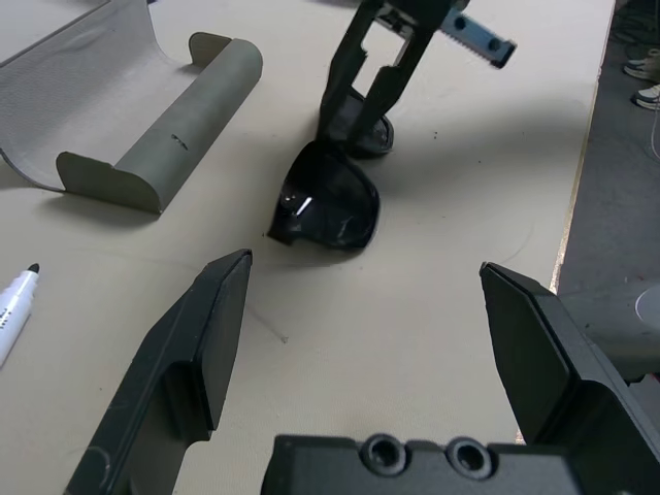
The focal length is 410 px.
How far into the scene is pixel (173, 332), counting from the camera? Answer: ~83 millimetres
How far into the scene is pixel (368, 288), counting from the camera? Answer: ~193 millimetres
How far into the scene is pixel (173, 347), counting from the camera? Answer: ~79 millimetres
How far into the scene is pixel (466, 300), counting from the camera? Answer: ~193 millimetres
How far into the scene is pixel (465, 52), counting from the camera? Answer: ~376 millimetres
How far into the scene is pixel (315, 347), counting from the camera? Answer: ~173 millimetres
